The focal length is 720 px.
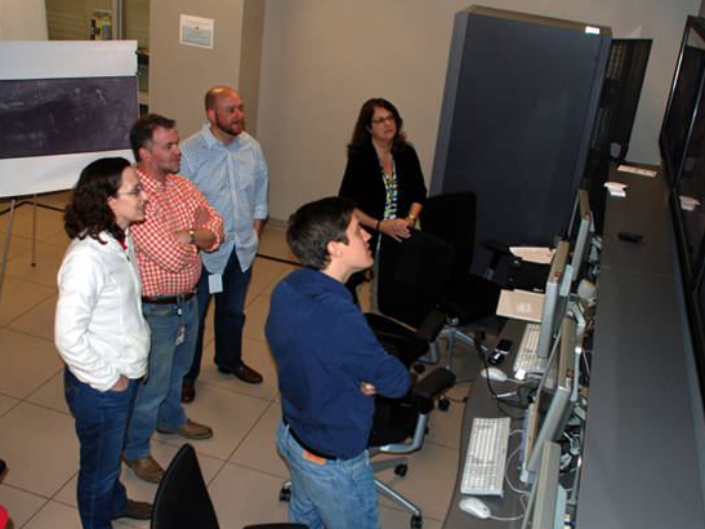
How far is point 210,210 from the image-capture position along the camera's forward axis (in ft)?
11.0

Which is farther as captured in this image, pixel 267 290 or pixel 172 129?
pixel 267 290

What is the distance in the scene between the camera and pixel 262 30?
5.97 meters

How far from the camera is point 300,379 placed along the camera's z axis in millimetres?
2190

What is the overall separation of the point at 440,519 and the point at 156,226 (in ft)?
5.91

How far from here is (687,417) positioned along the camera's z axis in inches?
74.4

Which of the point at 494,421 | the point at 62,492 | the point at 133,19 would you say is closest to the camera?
the point at 494,421

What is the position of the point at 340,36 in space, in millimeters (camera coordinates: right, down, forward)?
(-86, -1807, 5852)

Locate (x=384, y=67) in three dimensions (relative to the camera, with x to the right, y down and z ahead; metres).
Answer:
(0.26, -1.56, 5.81)

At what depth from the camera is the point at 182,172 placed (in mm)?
3568

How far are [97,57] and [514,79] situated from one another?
2444 millimetres

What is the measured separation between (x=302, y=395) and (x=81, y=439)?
98cm

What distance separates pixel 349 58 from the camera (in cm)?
588

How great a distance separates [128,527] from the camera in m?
3.13

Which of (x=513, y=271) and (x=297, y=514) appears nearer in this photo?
(x=297, y=514)

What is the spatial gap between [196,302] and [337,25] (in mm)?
3264

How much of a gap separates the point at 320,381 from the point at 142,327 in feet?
2.65

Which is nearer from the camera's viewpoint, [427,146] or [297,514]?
[297,514]

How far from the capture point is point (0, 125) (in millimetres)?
4120

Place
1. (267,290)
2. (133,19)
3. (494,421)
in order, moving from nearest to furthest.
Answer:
(494,421)
(267,290)
(133,19)

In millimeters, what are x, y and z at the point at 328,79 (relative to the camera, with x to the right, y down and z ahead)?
(-193, -1503, 5983)

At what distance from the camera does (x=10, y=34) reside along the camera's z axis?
5937mm

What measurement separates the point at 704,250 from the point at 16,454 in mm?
3081
